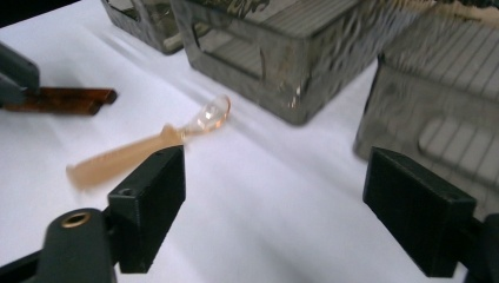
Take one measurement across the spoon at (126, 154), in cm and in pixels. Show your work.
Real span ≈ 13.0 cm
Edge pixels: (71, 180), (229, 108)
Apparent span = √((229 - 71)² + (180 - 108)²) = 174 px
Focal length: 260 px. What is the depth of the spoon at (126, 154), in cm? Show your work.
Distance = focal length × real span / apparent span = 260 × 13.0 / 174 = 19.4 cm
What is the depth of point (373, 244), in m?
0.143
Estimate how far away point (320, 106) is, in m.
0.210
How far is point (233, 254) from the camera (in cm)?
14.8
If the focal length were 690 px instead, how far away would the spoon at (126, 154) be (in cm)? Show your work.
Distance = focal length × real span / apparent span = 690 × 13.0 / 174 = 51.6 cm
